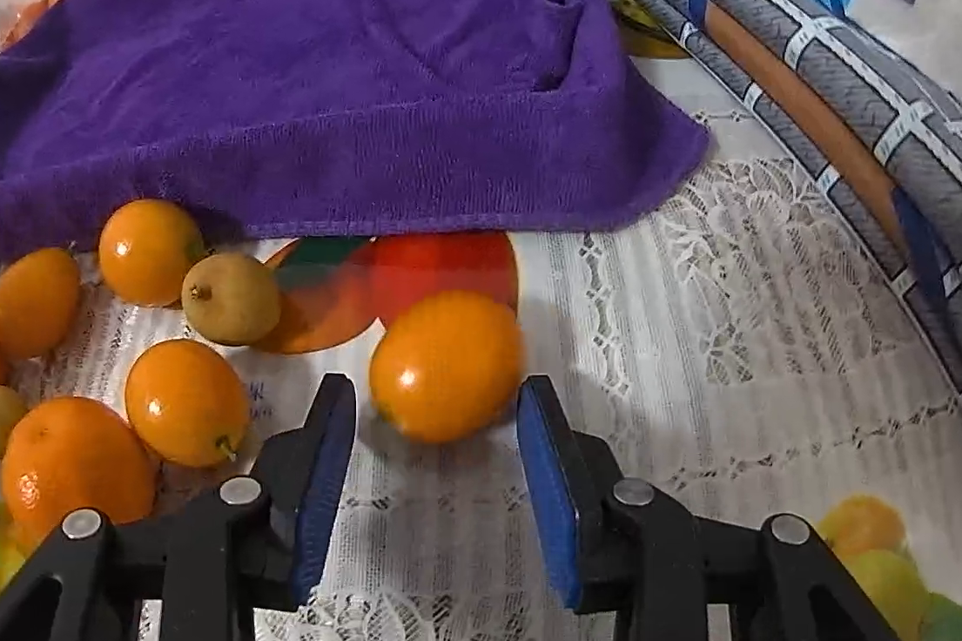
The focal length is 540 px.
Suppose someone rolled the yellowish fruit seen at (x=231, y=299) directly at the smooth orange seen at (x=447, y=365). Would it head toward the left or right of the photo? Right.
If the smooth orange seen at (x=447, y=365) slid into the yellowish fruit seen at (x=231, y=299), which way would the yellowish fruit seen at (x=231, y=299) get knocked from the camera's view, right or left? Left.
